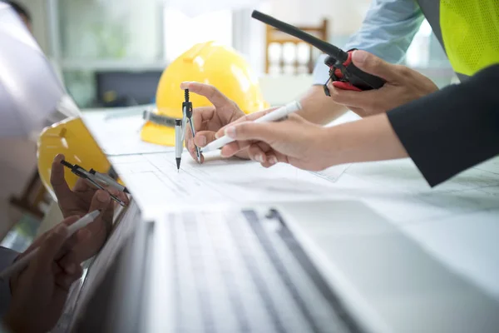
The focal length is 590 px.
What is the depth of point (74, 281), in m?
0.615
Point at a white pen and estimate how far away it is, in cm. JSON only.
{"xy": [261, 119], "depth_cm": 78.9}
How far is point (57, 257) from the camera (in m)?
0.618
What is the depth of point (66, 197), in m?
0.713
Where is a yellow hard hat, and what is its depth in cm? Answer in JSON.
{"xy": [204, 72], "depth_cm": 114.7}
